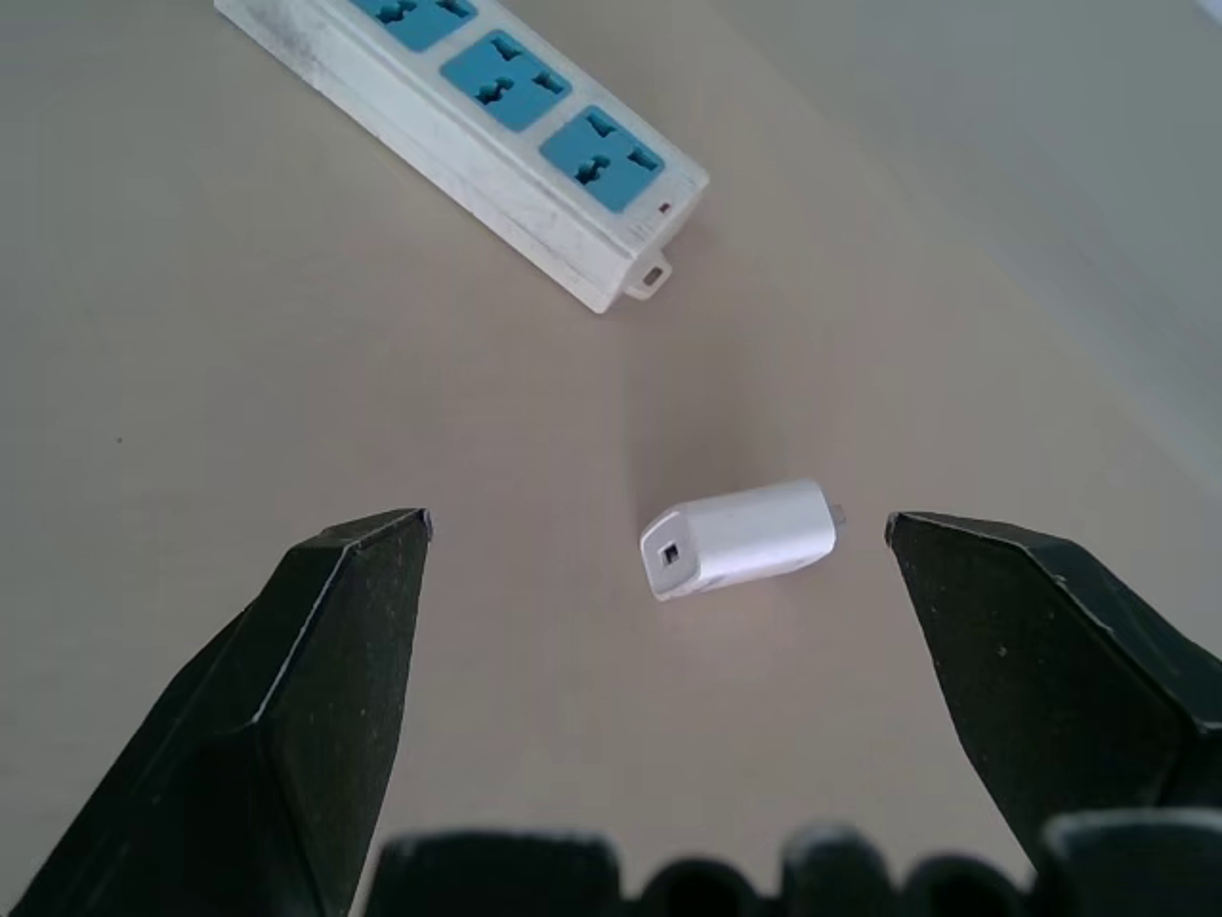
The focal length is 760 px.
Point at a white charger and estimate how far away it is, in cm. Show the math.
Location: (715, 543)
Opposite edges: (732, 494), (752, 579)
Span in pixels = √((752 - 732)² + (579 - 494)²) = 87 px
Actual span ≈ 2.5 cm
Distance = focal length · actual span / span in pixels = 760 · 2.5 / 87 = 21.8 cm
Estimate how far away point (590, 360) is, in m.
0.26
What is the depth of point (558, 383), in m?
0.26
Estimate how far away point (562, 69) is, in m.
0.26
